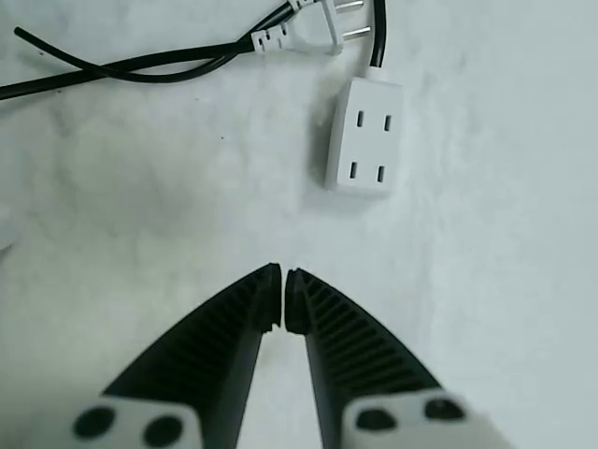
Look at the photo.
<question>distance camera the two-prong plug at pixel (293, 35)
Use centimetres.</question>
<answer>Approx. 18.5 cm</answer>
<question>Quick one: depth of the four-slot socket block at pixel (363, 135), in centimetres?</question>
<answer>Approx. 17.8 cm</answer>
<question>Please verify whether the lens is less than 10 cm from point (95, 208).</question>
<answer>No</answer>
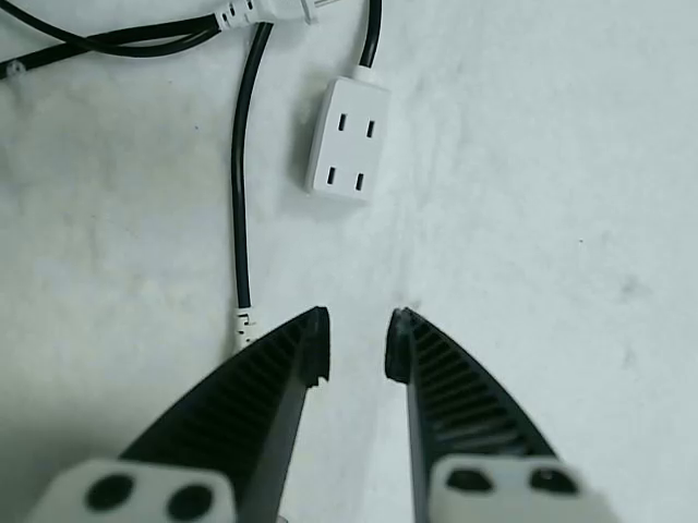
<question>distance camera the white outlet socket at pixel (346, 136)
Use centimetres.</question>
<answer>Approx. 19.7 cm</answer>
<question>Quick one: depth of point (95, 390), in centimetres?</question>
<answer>Approx. 21.4 cm</answer>
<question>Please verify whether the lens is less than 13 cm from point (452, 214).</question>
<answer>No</answer>
